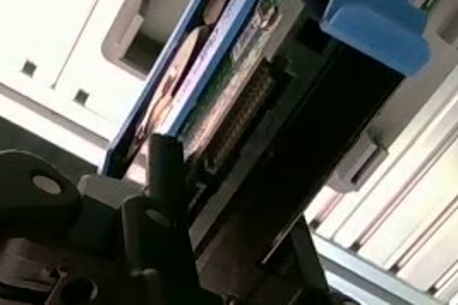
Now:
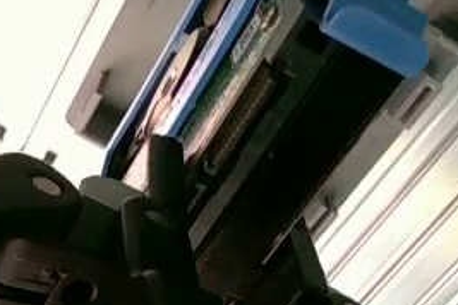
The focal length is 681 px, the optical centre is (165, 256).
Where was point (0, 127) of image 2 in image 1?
[30, 64]
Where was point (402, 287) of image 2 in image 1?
[449, 237]
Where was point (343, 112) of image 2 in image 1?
on the gripper
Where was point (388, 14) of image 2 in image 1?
on the gripper
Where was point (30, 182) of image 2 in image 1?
on the gripper
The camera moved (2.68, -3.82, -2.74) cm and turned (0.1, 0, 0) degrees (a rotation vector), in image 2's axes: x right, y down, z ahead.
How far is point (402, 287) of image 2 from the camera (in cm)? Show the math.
Match in image 1: (449, 237)
Lens distortion: small
With the camera's turn undone = (449, 237) rotated by (-0.1, 0, 0) degrees = (449, 238)
Shift in y = 238 − 287 = -49 px
Pixels from centre = 238 − 256 = -18 px
Depth = (focal length × move down − pixels from centre × move ahead) ÷ shift = (681 × (-3.82) − (-18) × (-2.74)) ÷ (-49) = (-2601.42 − 49.32) ÷ (-49) = -2650.74 ÷ (-49) = 54.1 cm
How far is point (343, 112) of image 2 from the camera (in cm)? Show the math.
Match in image 1: it moves with the camera, so can't triangulate
Depth by eye ≈ 12.4 cm
